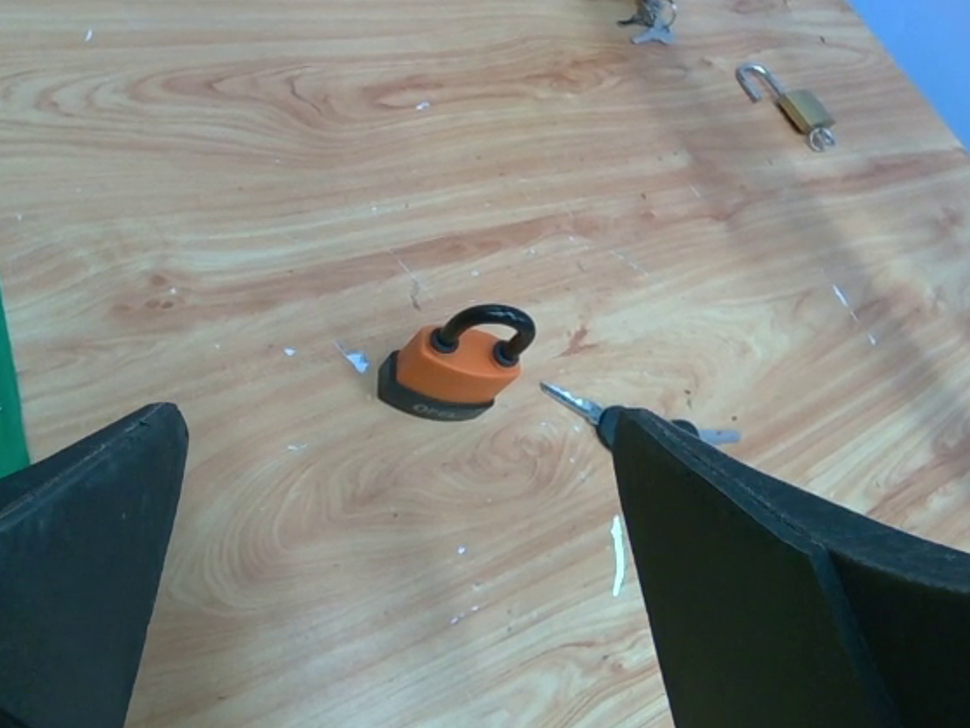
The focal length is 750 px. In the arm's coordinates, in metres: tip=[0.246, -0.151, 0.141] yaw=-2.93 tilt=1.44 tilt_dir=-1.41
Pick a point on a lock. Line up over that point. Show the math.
Lock: pixel (446, 375)
Going straight down, the gripper lands at: (255, 573)
Offset right in the image: about 0.056 m
Offset up in the image: about 0.070 m
Image right, in the arm's axes = (cos(yaw), sin(yaw)) = (cos(-2.93), sin(-2.93)) = (-0.978, -0.210)
Image up, in the arm's axes = (-sin(yaw), cos(yaw)) = (0.210, -0.978)
Move = offset right * image right + offset up * image up = 0.056 * (-0.978, -0.210) + 0.070 * (0.210, -0.978) = (-0.040, -0.080) m
Target = tip + move = (0.246, -0.151) + (-0.040, -0.080) = (0.206, -0.231) m
Distance to move = sqrt((-0.040)^2 + (-0.080)^2) = 0.089 m
Already lined up (within 0.02 m)? 0.089 >= 0.02, so no
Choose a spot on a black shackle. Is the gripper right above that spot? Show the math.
Black shackle: pixel (487, 314)
Going straight down, the gripper lands at: (255, 573)
Offset right in the image: about 0.056 m
Offset up in the image: about 0.077 m
Image right, in the arm's axes = (cos(yaw), sin(yaw)) = (cos(-2.93), sin(-2.93)) = (-0.978, -0.210)
Image up, in the arm's axes = (-sin(yaw), cos(yaw)) = (0.210, -0.978)
Move = offset right * image right + offset up * image up = 0.056 * (-0.978, -0.210) + 0.077 * (0.210, -0.978) = (-0.039, -0.087) m
Target = tip + move = (0.246, -0.151) + (-0.039, -0.087) = (0.207, -0.238) m
Distance to move = sqrt((-0.039)^2 + (-0.087)^2) = 0.095 m
Lined up (within 0.02 m)? 0.095 >= 0.02, so no
